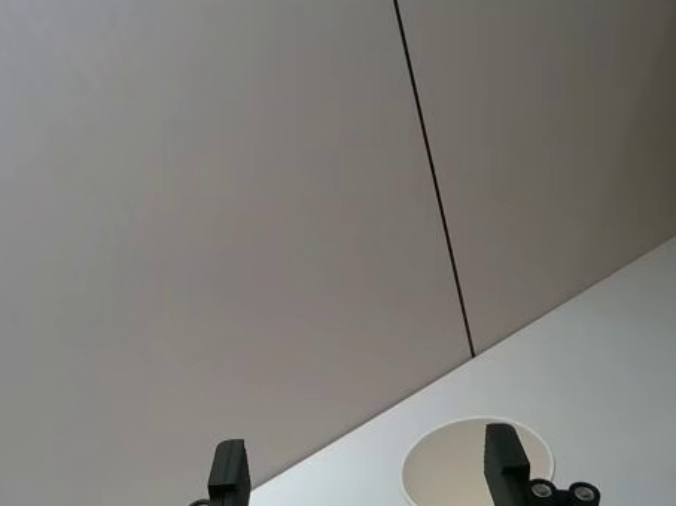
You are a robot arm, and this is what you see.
### In this photo, does the spot at 200,389 lie less than 35 centimetres from the point the shot was taken from? Reply YES or NO.
NO

### Estimate how far from the lens the spot at 29,127 is.
Its depth is about 39.6 centimetres.

### distance from the spot at 200,389 to the spot at 310,94?
Estimated: 26.4 centimetres.

